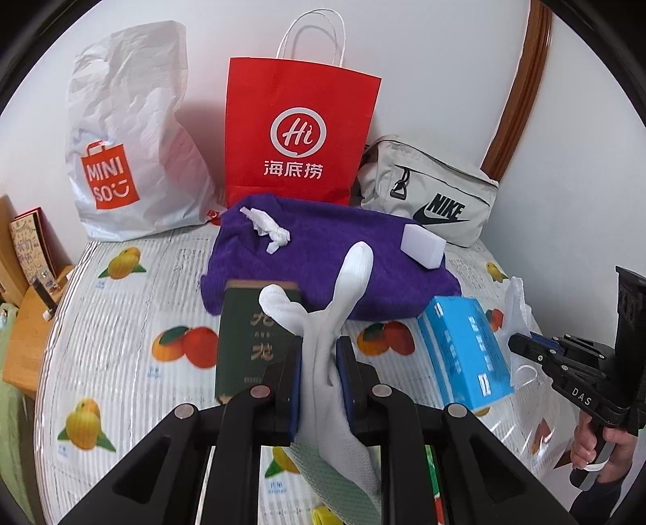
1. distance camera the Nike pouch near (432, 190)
Approx. 43.3 centimeters
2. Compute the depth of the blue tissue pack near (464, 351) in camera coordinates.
Approx. 24.8 centimeters
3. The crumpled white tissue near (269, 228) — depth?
Approx. 37.0 centimeters
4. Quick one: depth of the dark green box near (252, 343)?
Approx. 20.3 centimeters
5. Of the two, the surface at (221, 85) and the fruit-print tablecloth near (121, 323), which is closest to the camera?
The fruit-print tablecloth near (121, 323)
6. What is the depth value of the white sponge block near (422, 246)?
Approx. 38.9 centimeters
